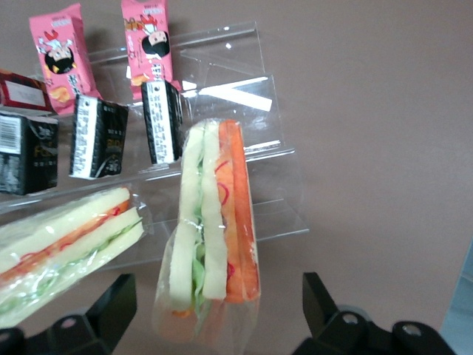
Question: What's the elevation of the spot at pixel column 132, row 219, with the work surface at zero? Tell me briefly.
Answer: It's 6.3 inches up.

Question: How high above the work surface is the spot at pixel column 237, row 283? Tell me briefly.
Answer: It's 9.7 inches up.

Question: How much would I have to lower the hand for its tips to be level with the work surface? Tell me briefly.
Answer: The tips are 9.9 inches up.

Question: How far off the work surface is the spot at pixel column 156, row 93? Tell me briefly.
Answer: It's 5.7 inches up.

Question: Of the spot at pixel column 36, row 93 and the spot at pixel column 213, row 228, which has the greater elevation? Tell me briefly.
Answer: It's the spot at pixel column 213, row 228.

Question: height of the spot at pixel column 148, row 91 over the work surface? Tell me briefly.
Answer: Its height is 5.7 inches.

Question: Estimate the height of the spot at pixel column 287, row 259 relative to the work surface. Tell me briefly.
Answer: It's 0.0 inches up.

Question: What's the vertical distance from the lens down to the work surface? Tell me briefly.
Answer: The camera is at 15.8 inches.

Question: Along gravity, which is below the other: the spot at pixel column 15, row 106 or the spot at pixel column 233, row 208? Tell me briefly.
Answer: The spot at pixel column 15, row 106 is lower.

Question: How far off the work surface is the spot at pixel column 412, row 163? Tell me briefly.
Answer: It's 0.0 inches up.

